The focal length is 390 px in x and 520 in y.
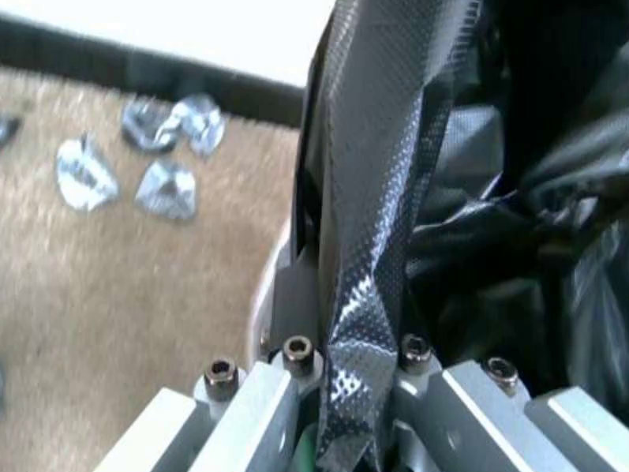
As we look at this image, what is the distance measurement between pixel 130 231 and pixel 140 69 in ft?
0.441

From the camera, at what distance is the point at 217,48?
409 millimetres

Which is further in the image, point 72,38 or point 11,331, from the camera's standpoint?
point 72,38

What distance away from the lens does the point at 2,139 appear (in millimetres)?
350

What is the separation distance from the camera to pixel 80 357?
1.054ft

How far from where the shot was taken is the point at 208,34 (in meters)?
0.395

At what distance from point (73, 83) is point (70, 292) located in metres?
0.176

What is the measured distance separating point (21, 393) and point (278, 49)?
0.340 metres

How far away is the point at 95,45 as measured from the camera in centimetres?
38.1

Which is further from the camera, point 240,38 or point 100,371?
point 240,38

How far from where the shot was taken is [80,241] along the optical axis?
1.155 feet

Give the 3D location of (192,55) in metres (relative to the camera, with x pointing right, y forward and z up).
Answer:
(-0.131, 0.410, 0.145)

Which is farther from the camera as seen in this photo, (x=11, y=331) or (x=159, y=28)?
(x=159, y=28)

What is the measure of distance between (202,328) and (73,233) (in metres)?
0.138

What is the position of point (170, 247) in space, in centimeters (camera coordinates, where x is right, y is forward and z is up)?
(-14.8, 38.7, -0.9)

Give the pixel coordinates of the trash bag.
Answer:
(376, 204)

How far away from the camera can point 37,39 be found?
364 mm

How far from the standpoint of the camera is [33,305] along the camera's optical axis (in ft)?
1.047
